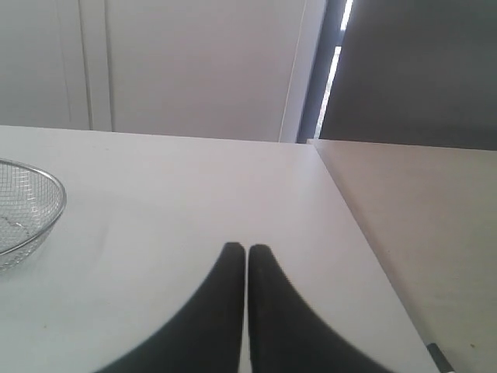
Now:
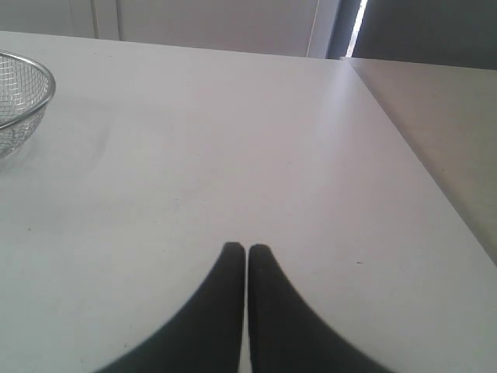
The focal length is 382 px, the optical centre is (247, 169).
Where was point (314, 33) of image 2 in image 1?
[285, 113]
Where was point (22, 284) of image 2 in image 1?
out of view
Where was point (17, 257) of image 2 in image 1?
[40, 354]
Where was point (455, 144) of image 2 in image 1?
[401, 225]
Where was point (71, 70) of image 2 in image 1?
[73, 165]
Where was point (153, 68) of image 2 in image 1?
[145, 160]
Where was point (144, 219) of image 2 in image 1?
[141, 313]
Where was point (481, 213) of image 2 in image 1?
[419, 291]
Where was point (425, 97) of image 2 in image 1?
[378, 178]
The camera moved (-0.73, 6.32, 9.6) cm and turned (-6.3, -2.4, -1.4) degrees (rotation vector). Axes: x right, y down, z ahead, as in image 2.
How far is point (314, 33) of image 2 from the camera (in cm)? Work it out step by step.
Match in image 1: (285, 113)
Lens distortion: small
Without the rotation = (285, 113) rotated by (6.3, 2.4, 1.4) degrees = (304, 70)
Parallax in y = 70 - 33 = 37 px
Pixels from centre = 70 - 169 = -99 px
Depth = (focal length × move down - pixels from centre × move ahead) / parallax = (382 × 6.32 - (-99) × 9.6) / 37 = (2414.24 - (-950.4)) / 37 = 3364.64 / 37 = 90.9 cm
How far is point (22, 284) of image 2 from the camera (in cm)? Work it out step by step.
Match in image 1: out of view, so can't triangulate
Depth ≈ 28.6 cm
